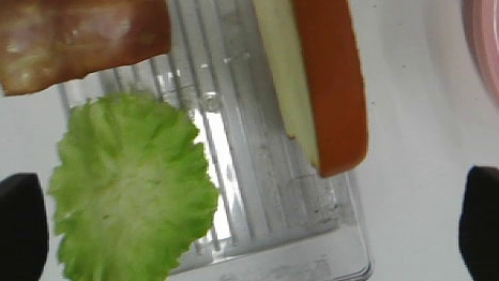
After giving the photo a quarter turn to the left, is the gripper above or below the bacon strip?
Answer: above
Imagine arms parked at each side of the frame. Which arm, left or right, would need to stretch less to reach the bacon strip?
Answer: left
